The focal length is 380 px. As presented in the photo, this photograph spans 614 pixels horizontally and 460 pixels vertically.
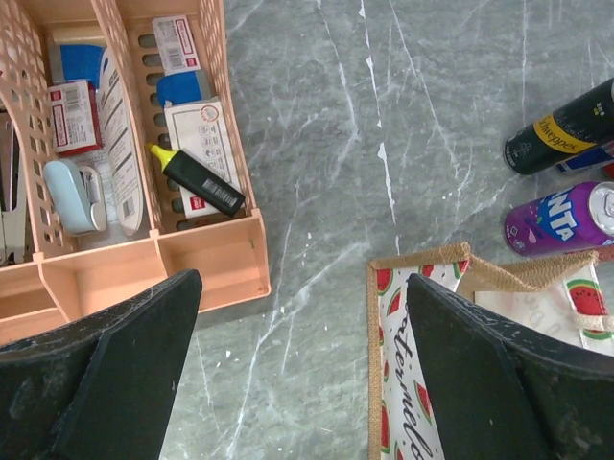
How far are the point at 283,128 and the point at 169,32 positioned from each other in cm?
15.8

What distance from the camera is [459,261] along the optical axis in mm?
271

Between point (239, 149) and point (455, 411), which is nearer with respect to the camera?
point (455, 411)

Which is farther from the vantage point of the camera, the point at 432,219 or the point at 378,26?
the point at 378,26

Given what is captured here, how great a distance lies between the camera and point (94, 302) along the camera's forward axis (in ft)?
1.06

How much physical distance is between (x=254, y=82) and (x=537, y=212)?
0.34 meters

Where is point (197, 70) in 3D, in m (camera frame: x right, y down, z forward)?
(-0.112, -0.168, 0.386)

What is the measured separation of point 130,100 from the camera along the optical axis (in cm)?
30.5

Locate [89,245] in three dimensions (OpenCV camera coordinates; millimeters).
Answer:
(-200, 12, 344)

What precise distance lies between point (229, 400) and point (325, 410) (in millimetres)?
95

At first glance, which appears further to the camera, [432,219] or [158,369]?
[432,219]

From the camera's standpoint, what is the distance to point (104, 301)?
327 millimetres

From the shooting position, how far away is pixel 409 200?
437 mm

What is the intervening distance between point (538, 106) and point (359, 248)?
0.34m

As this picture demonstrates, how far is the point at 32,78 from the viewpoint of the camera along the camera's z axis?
0.33 metres

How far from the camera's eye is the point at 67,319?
11.46 inches

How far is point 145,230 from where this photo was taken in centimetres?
33.7

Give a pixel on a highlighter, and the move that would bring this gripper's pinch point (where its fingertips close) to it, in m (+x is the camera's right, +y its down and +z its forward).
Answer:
[198, 180], offset (-0.097, -0.065, 0.186)
